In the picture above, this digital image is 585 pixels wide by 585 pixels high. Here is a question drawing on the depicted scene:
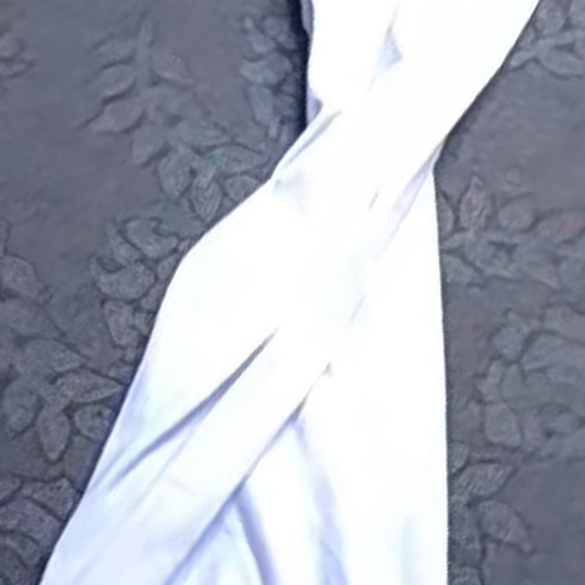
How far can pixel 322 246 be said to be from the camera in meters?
0.643

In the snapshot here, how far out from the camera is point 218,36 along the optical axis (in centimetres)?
75.0

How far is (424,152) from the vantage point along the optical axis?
693 mm

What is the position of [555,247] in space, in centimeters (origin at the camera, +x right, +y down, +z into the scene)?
(15.4, -2.5, 71.6)

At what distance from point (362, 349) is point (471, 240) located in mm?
109

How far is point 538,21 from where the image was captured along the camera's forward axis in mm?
789

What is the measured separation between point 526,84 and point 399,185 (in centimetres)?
13.7

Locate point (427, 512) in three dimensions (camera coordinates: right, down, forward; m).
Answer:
(0.068, 0.112, 0.597)

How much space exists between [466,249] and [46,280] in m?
0.245

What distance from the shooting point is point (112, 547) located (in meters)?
0.556

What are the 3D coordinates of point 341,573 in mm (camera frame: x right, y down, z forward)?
(25, 140, 582)

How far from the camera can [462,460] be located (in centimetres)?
64.7

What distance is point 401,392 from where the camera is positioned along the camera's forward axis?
2.088ft

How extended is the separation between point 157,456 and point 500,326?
0.219m

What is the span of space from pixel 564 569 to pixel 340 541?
0.126 meters

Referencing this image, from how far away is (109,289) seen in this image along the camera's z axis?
2.181 feet

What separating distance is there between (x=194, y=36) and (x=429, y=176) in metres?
0.176

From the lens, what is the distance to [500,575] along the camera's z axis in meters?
0.624
